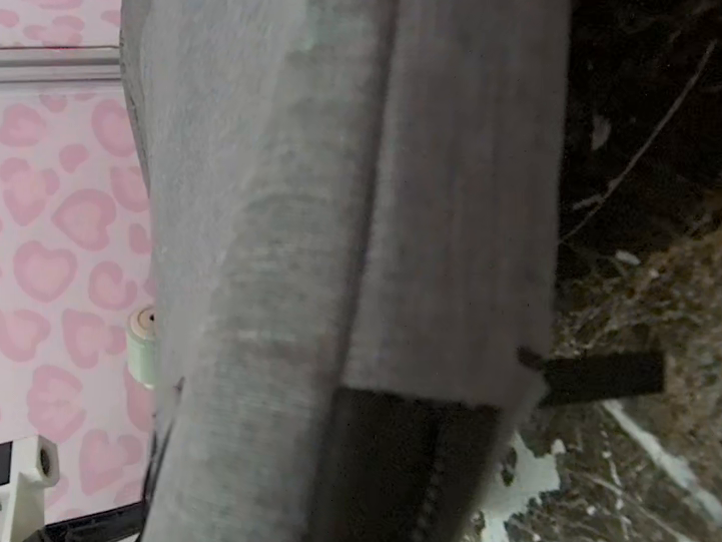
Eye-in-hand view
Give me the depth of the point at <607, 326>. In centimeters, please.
approximately 20.4 cm
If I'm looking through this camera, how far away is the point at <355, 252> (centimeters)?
approximately 6.9 cm
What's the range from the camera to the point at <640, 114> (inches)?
approximately 7.5 in
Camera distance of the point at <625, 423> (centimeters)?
approximately 20.1 cm
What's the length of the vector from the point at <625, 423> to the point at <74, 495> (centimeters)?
approximately 68.3 cm
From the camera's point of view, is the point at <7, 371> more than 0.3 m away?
yes
